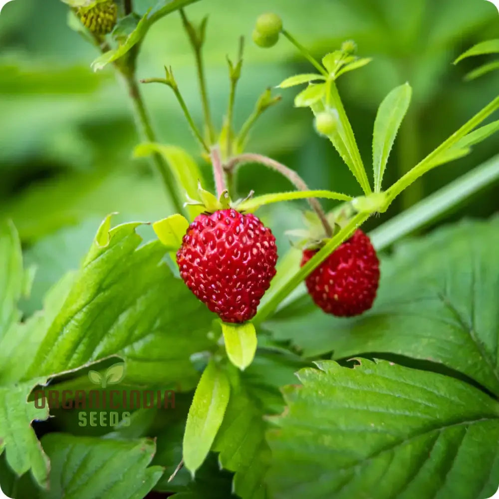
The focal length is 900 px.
Give me the depth of the dark green leaf seen at (126, 315). Give it in cm.
11.6 cm.
How far is the slender green stalk seen at (151, 138) from where the picture was taken? Give it in cm.
13.4 cm.
Not the pixel distance, the real one: how far is the dark green leaf seen at (126, 315) from the bright red fruit seen at (228, 262)? Give it in cm.
1.7 cm.
Between the narrow pointed leaf seen at (290, 197) and the strawberry stem seen at (285, 173), how far is it? Give it in cm.
1.6 cm.
Which has more distance from the camera: the narrow pointed leaf seen at (290, 197) or the point at (271, 384)?
The point at (271, 384).
For this image, is the bright red fruit seen at (228, 262) less than 7 cm away from the camera?
No.
